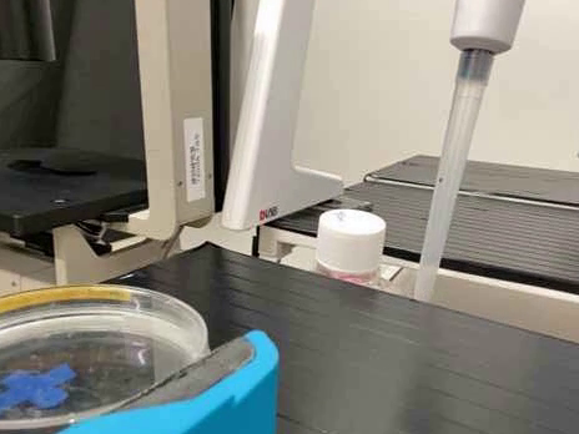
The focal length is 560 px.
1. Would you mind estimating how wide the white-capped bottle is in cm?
4.0
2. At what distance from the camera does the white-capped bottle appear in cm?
32.6
